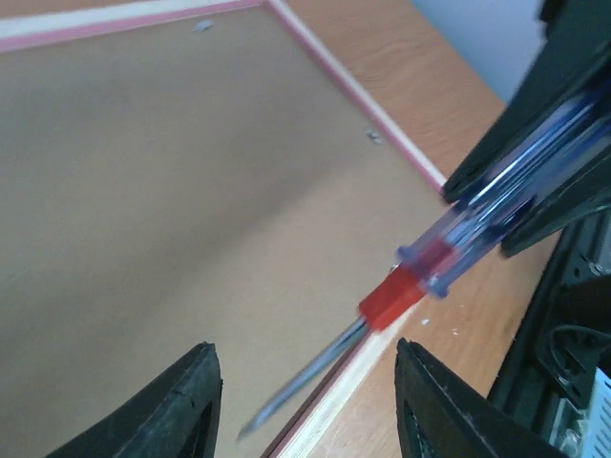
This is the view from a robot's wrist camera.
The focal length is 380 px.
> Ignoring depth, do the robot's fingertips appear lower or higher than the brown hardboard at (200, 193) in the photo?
Lower.
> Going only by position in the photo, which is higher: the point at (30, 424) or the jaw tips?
The jaw tips.
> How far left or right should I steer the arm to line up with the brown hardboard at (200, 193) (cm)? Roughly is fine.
8cm left.
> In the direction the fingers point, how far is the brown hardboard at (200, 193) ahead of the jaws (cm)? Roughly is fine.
18cm.
